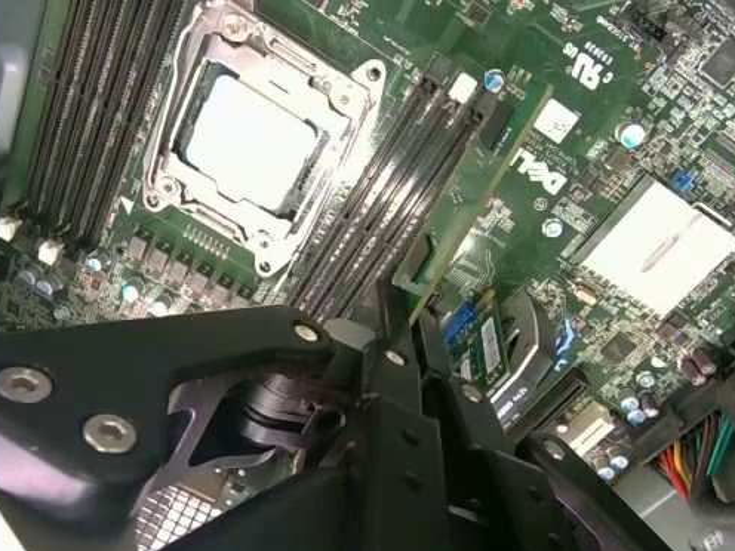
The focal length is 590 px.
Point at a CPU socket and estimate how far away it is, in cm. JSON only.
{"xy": [261, 134], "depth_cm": 22.7}
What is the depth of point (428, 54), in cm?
21.1
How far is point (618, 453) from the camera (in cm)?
28.8
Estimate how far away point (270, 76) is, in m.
0.216
